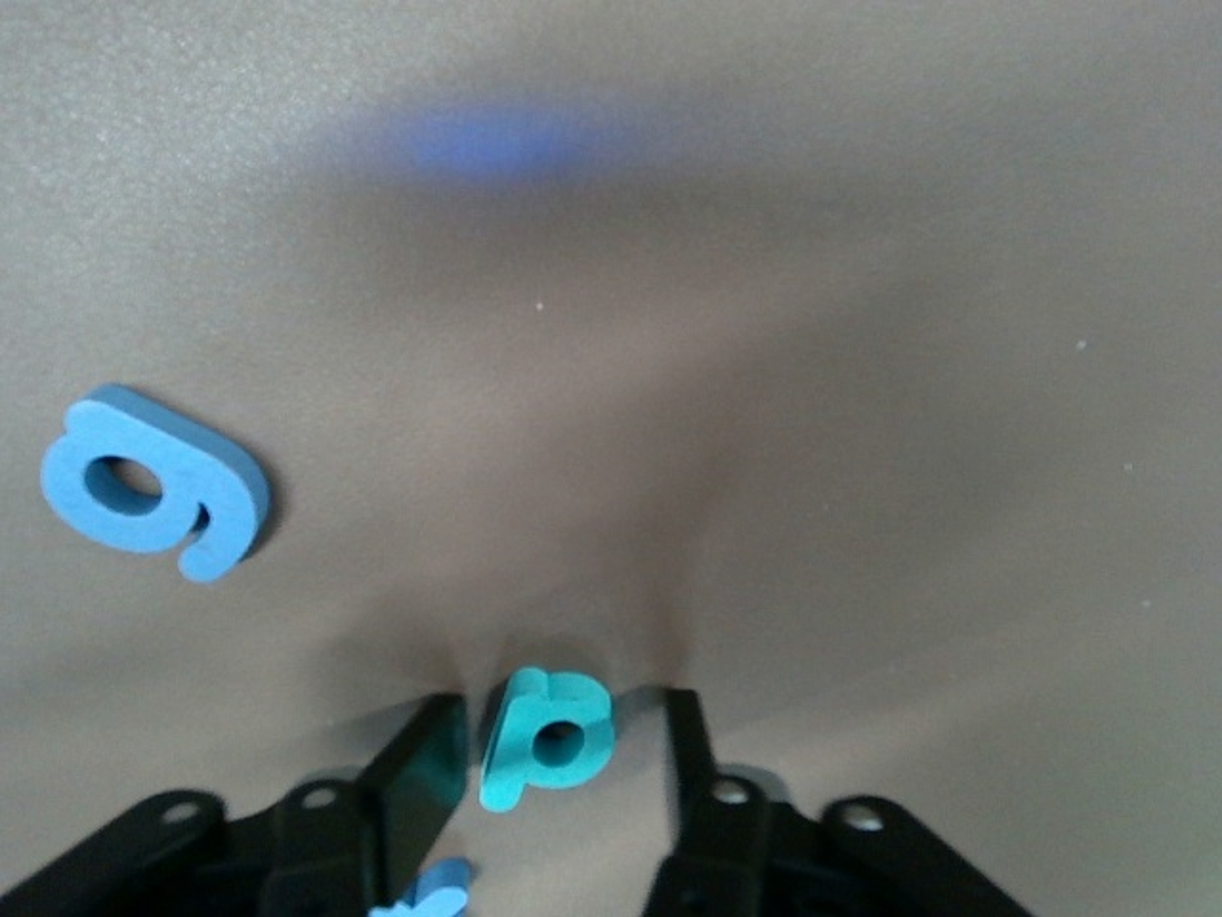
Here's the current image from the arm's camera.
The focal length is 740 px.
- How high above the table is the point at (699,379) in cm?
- 0.0 cm.
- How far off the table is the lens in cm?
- 12.7 cm.
